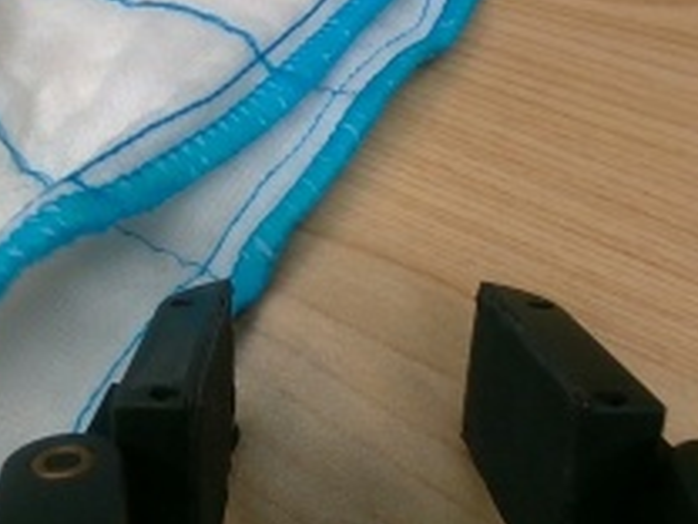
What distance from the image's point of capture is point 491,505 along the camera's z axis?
10.6 centimetres

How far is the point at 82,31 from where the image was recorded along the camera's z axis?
158 mm

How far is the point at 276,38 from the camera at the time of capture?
0.510 feet

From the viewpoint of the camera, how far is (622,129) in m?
0.149

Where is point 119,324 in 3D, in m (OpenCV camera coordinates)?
(-0.039, 0.010, 0.120)

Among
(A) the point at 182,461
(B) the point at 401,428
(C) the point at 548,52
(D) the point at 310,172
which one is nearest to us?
(A) the point at 182,461

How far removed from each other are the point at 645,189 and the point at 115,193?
0.097 m

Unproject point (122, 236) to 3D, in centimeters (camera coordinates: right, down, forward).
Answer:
(-4.1, -0.5, 13.0)

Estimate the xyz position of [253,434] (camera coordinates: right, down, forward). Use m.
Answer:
(-0.015, 0.027, 0.110)

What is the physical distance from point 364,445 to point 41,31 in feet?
0.378

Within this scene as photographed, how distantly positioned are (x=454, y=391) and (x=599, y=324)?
0.028 m

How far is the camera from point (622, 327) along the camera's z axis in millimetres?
124

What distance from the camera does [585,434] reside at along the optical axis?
0.068 metres

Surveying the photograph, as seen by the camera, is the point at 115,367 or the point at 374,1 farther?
the point at 374,1

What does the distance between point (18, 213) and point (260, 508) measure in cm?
6.8

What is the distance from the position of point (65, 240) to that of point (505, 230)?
7.7 centimetres

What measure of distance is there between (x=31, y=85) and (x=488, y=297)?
0.109 meters

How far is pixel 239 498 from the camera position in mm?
104

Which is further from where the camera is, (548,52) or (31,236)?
(548,52)

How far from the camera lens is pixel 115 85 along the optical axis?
14.6cm

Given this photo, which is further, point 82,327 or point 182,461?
point 82,327

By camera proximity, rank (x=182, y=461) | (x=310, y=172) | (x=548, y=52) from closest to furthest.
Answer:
(x=182, y=461), (x=310, y=172), (x=548, y=52)

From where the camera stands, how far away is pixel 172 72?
0.147m
